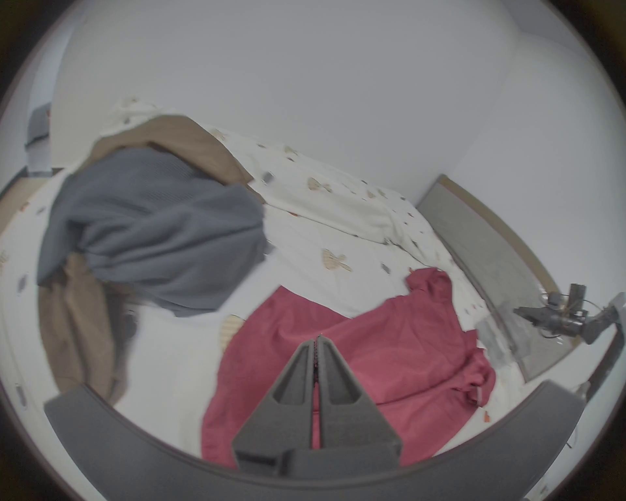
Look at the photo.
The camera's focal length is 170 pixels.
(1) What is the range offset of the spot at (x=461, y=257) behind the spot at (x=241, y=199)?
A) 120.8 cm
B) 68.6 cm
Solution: B
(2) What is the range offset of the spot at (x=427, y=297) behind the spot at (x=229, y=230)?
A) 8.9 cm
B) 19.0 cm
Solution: B
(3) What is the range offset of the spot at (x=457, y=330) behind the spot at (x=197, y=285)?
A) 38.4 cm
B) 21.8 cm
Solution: B
